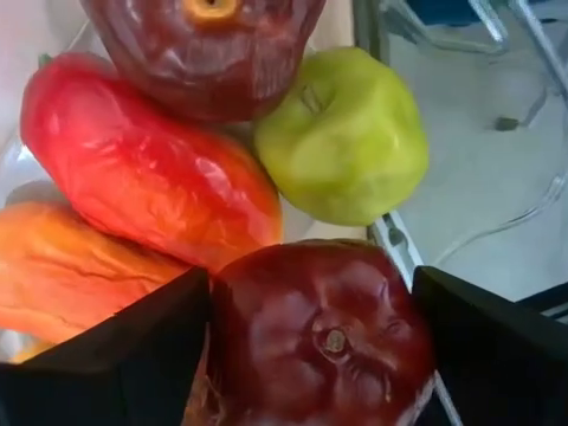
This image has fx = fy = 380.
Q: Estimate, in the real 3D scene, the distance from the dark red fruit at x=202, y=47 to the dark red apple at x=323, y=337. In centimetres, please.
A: 8.5 cm.
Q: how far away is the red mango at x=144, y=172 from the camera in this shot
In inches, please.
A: 5.2 in.
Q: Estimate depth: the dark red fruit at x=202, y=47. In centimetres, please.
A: 10.9 cm.
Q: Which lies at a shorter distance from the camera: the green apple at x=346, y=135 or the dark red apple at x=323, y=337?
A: The dark red apple.
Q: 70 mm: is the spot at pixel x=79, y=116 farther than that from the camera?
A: Yes.
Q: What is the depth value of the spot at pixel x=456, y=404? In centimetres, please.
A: 8.6 cm.
